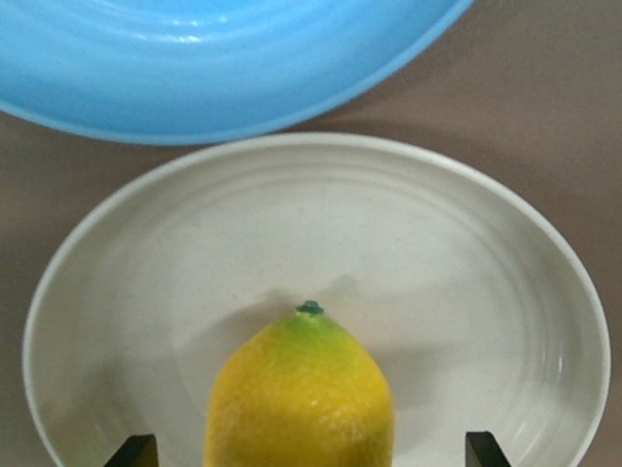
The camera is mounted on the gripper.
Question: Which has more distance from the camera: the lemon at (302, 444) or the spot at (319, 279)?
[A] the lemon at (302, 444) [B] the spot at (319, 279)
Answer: [B]

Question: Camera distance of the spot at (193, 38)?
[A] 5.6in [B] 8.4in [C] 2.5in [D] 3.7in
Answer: [A]

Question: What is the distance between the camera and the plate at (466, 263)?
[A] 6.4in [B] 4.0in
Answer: [A]

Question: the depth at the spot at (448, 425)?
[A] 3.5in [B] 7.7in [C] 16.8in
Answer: [B]

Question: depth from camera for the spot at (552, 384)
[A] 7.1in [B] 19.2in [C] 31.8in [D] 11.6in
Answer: [A]

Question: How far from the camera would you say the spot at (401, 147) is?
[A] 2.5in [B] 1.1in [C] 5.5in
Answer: [C]

